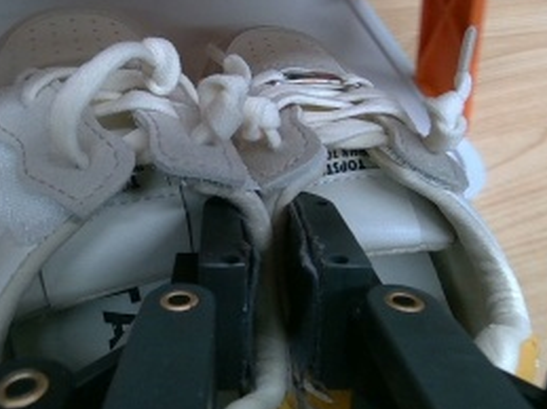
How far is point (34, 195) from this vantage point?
85mm

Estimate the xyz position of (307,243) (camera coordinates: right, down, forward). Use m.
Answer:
(0.006, 0.007, 0.087)

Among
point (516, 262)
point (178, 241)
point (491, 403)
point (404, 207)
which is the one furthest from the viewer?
point (516, 262)

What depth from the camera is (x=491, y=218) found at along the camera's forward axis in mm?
223

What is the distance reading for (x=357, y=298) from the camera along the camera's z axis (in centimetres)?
7.8

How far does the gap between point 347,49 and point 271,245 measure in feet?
0.580

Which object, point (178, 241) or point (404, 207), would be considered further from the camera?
point (404, 207)

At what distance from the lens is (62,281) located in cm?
9.0

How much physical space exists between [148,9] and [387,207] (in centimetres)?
17.8

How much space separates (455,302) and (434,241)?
1.7cm

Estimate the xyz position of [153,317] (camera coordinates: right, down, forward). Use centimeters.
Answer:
(-1.7, 1.6, 6.4)

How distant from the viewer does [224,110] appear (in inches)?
3.95

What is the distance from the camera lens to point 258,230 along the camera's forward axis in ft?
0.317

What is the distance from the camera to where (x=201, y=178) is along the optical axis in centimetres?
9.4

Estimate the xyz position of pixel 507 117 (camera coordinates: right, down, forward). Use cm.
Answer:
(12.4, -4.7, 26.1)

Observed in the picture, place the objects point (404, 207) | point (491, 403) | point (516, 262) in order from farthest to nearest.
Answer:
point (516, 262)
point (404, 207)
point (491, 403)

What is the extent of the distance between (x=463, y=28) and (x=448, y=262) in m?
0.128

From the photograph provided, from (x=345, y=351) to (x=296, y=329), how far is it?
1.2 cm

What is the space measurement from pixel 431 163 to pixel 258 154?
4.4cm

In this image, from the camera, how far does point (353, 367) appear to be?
77 millimetres

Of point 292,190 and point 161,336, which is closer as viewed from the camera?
point 161,336

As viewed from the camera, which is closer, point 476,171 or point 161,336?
point 161,336

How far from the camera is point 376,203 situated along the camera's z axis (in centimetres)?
11.9
